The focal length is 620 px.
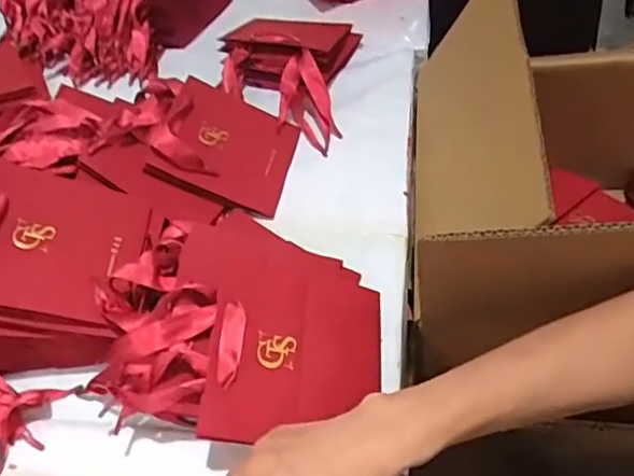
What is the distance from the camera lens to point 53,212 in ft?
1.788

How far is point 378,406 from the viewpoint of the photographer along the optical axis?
1.306 feet

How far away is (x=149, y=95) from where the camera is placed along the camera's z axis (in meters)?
0.683

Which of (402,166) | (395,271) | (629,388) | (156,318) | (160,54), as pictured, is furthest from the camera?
(160,54)

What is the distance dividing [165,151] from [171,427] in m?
0.262

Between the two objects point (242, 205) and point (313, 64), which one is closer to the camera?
point (242, 205)

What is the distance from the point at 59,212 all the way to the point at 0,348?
12.3cm

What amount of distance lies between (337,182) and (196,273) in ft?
0.712

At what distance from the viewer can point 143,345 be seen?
0.472 meters

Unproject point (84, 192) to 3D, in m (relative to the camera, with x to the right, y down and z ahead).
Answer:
(-0.217, -0.043, 0.579)

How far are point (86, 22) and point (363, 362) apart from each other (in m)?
0.617

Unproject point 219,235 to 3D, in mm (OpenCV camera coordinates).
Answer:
(-88, -2, 560)

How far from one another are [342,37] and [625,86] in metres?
0.358

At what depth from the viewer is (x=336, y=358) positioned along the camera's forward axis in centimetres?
49.0

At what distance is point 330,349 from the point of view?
493 mm

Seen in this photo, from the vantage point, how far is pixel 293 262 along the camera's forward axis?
0.556m

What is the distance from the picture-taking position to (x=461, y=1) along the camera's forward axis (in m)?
0.951

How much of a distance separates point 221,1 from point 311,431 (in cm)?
71.1

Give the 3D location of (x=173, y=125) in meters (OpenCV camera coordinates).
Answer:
(-0.148, -0.116, 0.642)

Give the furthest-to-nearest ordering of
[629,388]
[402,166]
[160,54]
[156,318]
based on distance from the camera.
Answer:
[160,54] → [402,166] → [156,318] → [629,388]

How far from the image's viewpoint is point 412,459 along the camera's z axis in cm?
38.3

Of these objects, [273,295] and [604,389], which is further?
[273,295]

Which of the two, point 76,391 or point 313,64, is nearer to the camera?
point 76,391
